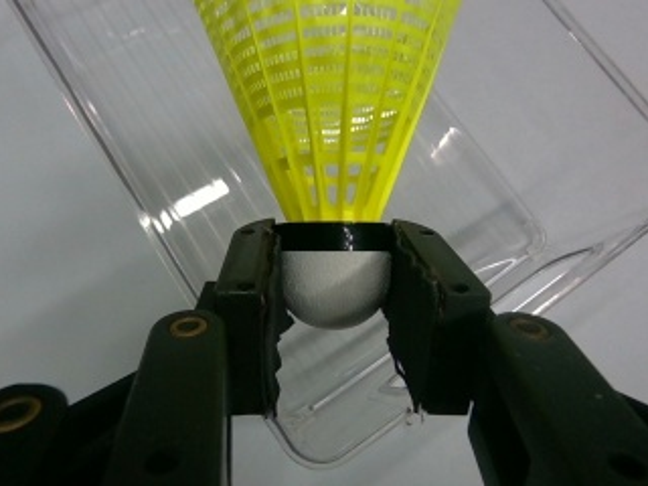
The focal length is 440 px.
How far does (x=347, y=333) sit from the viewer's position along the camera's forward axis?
0.634 feet

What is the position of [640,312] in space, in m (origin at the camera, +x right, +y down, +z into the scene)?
(0.152, 0.034, 0.221)

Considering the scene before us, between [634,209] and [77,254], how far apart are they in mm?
271

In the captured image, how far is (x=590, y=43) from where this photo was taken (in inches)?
10.18

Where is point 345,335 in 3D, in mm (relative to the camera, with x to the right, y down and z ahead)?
(9, 40, 193)

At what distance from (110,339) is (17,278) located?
0.048 metres

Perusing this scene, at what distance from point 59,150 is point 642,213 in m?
0.288

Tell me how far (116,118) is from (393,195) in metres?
0.136

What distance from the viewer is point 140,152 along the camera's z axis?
0.650 ft

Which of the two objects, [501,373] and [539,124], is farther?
[539,124]

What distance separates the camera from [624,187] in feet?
0.779

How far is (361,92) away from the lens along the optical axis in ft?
0.280

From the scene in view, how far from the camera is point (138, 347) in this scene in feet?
0.588

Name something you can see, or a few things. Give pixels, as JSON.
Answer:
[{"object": "yellow shuttlecock", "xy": [329, 104]}, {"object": "clear plastic tray", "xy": [614, 122]}]

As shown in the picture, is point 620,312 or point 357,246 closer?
point 357,246

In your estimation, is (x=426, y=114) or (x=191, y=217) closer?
(x=191, y=217)

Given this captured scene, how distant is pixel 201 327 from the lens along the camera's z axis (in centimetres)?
6.9

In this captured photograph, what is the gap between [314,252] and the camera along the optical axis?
0.095 meters
